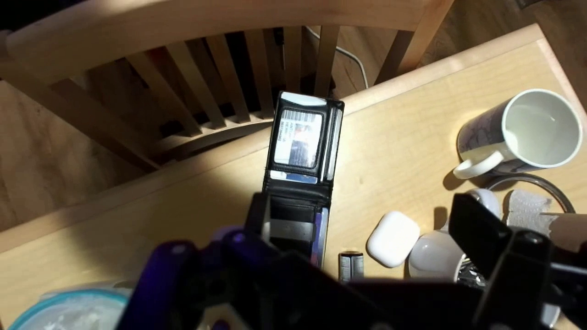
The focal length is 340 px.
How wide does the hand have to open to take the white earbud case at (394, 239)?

Roughly 47 mm.

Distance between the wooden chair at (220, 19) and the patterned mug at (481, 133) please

Roughly 304 mm.

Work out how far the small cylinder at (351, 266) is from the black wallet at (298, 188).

Roughly 104 mm.

